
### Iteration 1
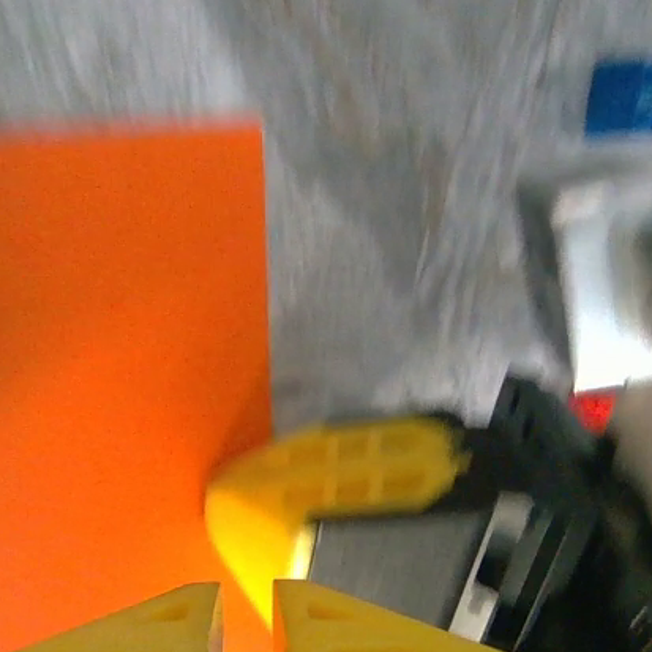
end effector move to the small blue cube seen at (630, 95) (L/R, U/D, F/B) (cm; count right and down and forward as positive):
[16, -7, 21]

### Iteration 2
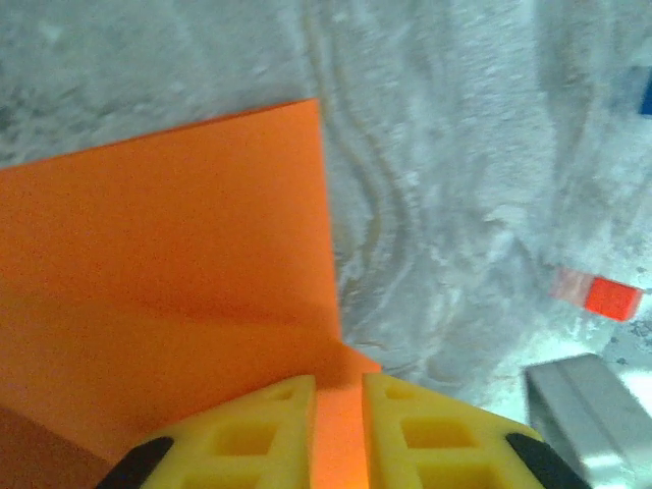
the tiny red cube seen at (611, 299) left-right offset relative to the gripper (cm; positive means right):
23
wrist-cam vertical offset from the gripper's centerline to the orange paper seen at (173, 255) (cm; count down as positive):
-4
